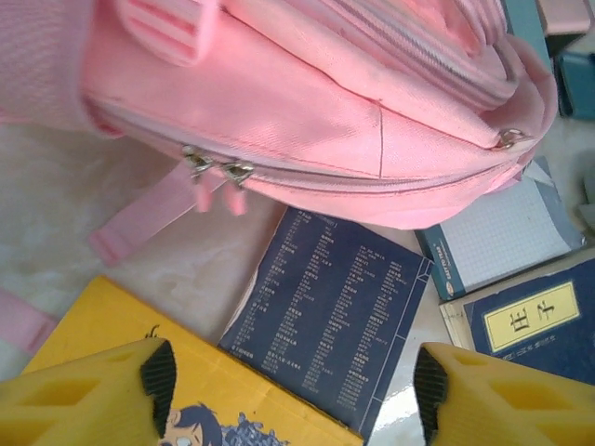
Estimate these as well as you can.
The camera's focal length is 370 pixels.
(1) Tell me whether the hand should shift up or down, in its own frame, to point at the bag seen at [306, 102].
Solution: up
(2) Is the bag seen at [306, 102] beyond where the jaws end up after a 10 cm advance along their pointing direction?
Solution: no
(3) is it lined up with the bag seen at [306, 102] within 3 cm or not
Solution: no
